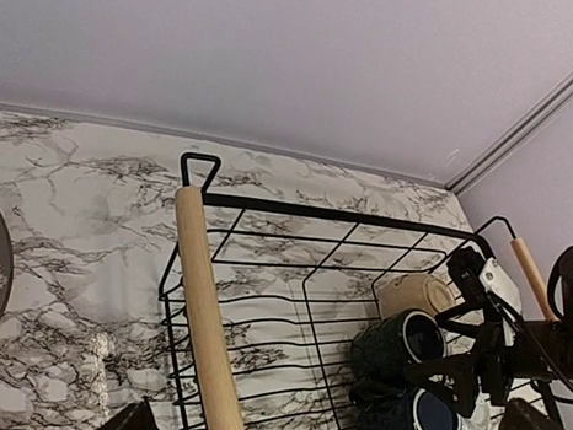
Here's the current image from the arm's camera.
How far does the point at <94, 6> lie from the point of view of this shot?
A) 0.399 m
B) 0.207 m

A

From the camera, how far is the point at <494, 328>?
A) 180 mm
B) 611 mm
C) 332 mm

C

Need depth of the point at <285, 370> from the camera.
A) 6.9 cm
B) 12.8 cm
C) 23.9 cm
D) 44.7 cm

D

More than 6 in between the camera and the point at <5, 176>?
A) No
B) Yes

B

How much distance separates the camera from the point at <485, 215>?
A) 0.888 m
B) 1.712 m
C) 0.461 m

A

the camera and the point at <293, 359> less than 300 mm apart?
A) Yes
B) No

B

